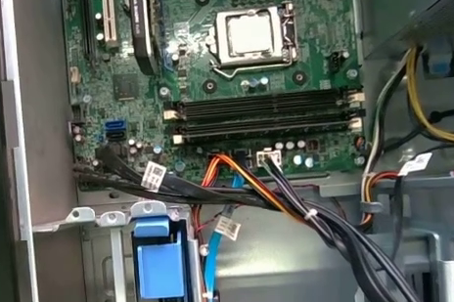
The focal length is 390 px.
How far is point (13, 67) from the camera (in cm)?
18.3
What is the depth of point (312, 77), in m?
0.323
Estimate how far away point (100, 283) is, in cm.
34.8
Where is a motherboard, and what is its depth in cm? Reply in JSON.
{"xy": [200, 57], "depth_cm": 32.8}
